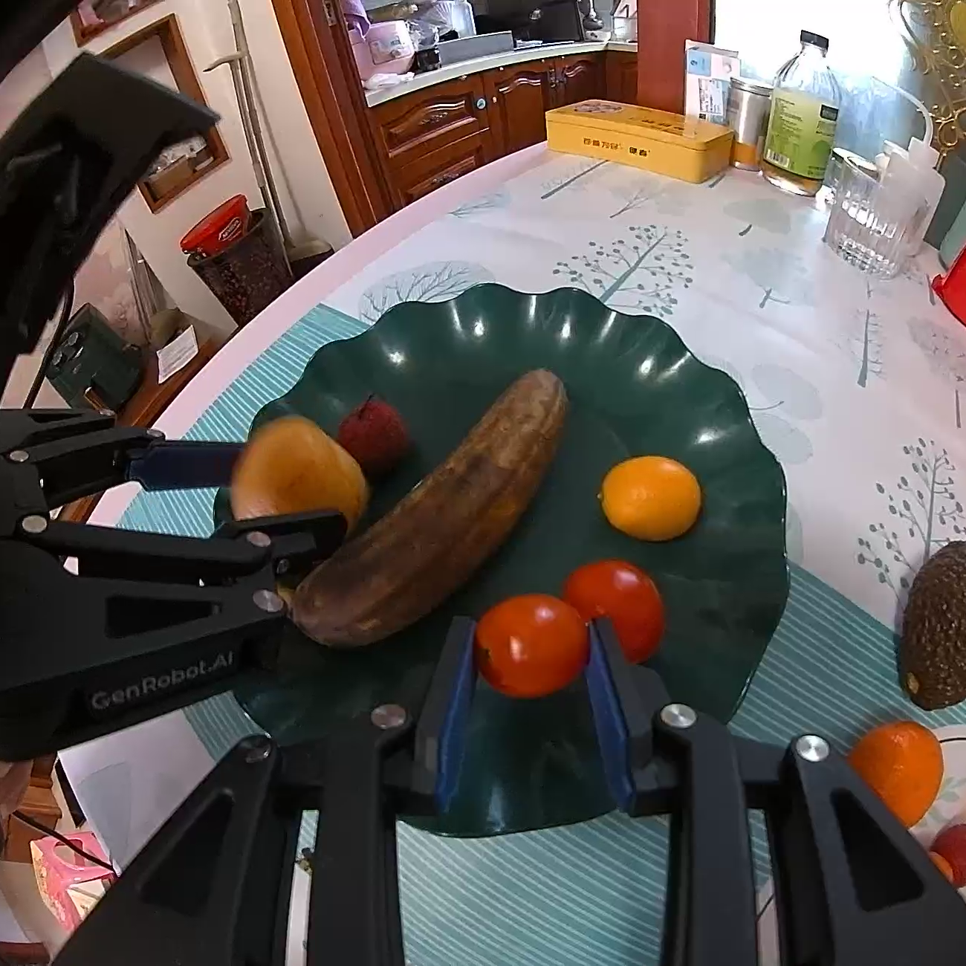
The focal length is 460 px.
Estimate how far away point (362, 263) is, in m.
0.297
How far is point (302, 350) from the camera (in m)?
0.256
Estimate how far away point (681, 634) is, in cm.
15.1
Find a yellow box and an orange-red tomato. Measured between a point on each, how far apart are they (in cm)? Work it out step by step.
Yellow box: pixel (663, 142), depth ≈ 30.9 cm
Orange-red tomato: pixel (530, 642), depth ≈ 10.5 cm
Offset across the image ≈ 39.8 cm
Depth offset = 30.9 − 10.5 = 20.4 cm
Total distance = √(offset across the image² + depth offset²) = √(39.8² + 20.4²) = 44.7 cm
